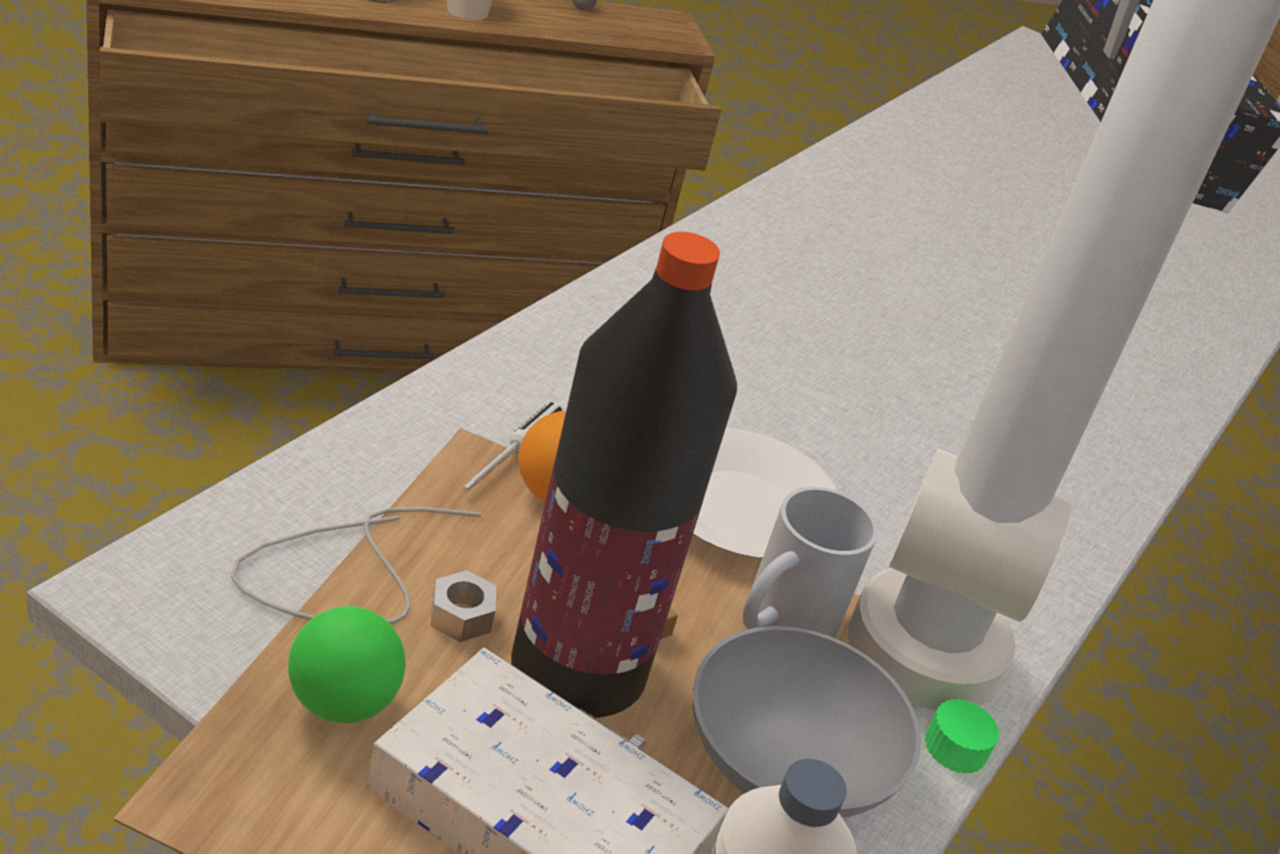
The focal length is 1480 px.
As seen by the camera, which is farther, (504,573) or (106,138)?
(106,138)

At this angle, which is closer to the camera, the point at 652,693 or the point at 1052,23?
the point at 652,693

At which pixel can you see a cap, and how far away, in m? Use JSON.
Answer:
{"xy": [961, 736], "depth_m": 0.925}

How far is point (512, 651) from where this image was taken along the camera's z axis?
922mm

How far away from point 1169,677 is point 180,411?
1.59 m

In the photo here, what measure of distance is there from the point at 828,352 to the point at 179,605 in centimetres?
61.4

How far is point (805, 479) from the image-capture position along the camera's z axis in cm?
111.0

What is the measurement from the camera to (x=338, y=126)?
79.89 inches

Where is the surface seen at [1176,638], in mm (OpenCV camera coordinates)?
(862, 340, 2371)

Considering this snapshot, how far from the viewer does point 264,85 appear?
196.8 cm

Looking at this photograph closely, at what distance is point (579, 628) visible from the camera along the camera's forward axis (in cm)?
85.5

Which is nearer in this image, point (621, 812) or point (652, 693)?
point (621, 812)

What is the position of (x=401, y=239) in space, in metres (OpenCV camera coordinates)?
(-0.374, -0.294, 2.314)

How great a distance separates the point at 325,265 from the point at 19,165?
82.6 centimetres

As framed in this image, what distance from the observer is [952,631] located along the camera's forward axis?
95.0 cm

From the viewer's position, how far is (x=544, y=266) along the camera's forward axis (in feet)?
7.89

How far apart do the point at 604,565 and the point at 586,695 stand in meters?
0.11

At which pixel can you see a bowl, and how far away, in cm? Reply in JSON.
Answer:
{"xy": [804, 713], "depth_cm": 93.5}

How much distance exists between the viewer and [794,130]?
11.751 ft
